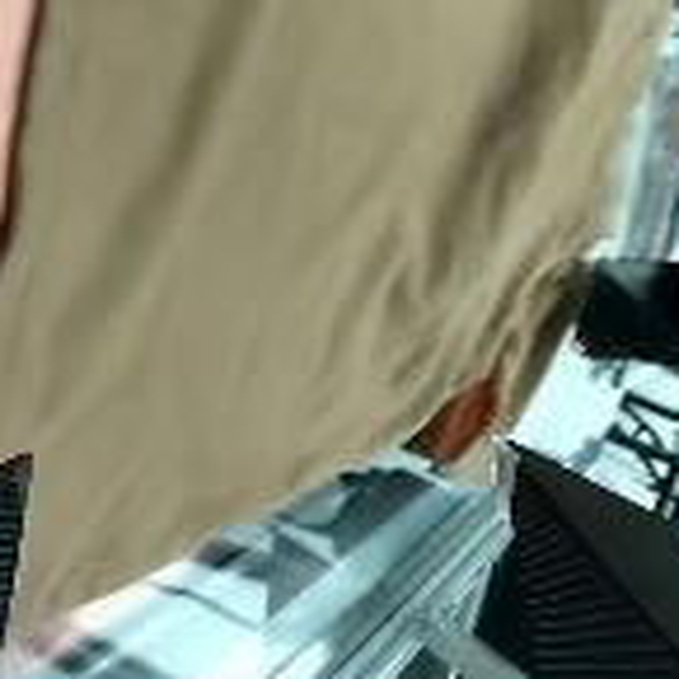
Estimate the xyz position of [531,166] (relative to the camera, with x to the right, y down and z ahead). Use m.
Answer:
(0.087, -0.078, 0.514)

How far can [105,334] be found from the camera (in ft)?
0.908

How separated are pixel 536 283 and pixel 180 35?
42.6 cm

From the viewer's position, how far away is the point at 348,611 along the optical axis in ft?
1.943

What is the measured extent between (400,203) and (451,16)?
7.1 cm

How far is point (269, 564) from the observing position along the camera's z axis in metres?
0.477

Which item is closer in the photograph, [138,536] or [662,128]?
[138,536]

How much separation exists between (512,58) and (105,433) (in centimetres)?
28.0

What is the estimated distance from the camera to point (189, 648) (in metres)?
0.426

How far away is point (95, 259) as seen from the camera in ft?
0.860

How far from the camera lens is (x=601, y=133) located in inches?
27.40

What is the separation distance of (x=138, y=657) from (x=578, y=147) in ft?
1.339

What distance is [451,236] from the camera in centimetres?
49.4

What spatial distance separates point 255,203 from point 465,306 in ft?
0.785

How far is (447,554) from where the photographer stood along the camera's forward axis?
75.0 cm

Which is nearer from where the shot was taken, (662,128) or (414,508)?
(414,508)

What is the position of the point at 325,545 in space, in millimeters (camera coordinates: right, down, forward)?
(-7, 97, 531)

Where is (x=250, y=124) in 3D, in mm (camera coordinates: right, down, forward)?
(-24, -59, 306)

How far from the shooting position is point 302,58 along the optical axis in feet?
1.052

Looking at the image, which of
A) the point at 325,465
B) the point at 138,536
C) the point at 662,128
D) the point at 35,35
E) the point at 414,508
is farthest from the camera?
the point at 662,128

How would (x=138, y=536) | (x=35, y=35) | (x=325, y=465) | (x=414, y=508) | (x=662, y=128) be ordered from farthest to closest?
(x=662, y=128), (x=414, y=508), (x=325, y=465), (x=138, y=536), (x=35, y=35)

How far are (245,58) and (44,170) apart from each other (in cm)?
7.8

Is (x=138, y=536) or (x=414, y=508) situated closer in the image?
(x=138, y=536)
